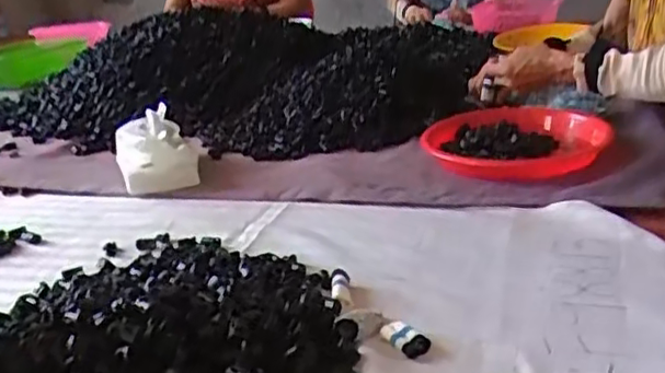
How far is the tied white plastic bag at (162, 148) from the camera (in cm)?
87.8
